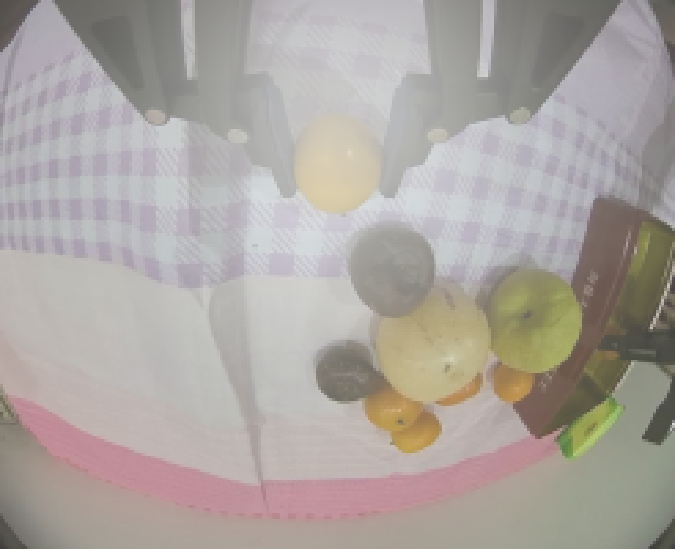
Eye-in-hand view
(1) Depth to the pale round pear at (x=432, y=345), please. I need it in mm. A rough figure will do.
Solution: I'd say 121mm.
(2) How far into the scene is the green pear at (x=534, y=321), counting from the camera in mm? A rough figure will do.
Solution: It's about 120mm away.
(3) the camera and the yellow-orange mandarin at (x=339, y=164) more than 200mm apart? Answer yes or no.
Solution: no
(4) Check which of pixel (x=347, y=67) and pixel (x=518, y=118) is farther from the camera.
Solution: Pixel (x=347, y=67) is deeper.
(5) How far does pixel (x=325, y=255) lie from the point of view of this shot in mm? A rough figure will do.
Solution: It's about 137mm away.
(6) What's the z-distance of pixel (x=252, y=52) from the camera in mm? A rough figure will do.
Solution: Looks like 92mm.
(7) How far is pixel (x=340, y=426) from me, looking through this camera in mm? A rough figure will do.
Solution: Roughly 199mm.
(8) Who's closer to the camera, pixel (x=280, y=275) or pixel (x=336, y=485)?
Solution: That would be pixel (x=280, y=275).
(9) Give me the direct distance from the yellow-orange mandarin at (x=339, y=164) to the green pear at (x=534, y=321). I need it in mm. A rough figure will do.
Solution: I get 125mm.
